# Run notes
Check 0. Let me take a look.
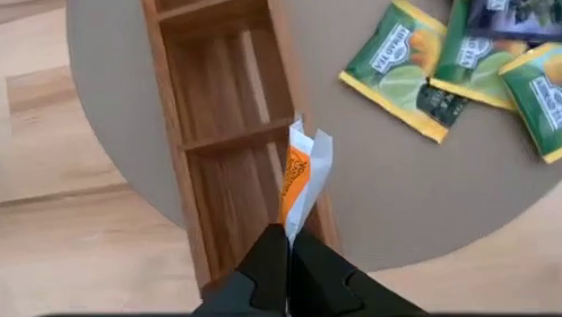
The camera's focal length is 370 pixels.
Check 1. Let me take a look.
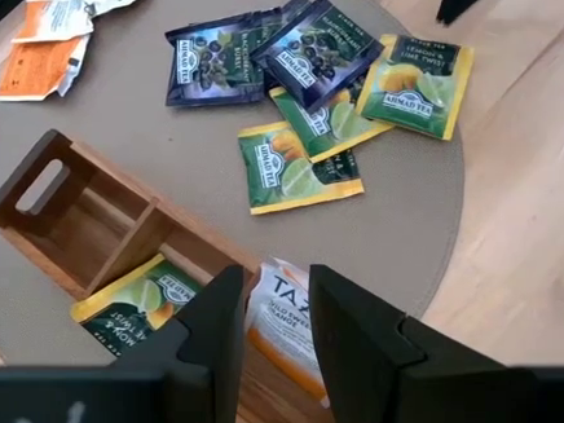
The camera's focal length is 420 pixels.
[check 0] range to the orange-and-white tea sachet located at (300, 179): 10 cm
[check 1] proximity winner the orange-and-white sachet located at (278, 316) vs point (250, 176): the orange-and-white sachet located at (278, 316)
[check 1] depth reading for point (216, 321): 7 cm
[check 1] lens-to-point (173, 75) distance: 31 cm
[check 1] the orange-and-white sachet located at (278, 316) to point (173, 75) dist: 20 cm
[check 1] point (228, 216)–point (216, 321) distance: 22 cm
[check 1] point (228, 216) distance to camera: 29 cm
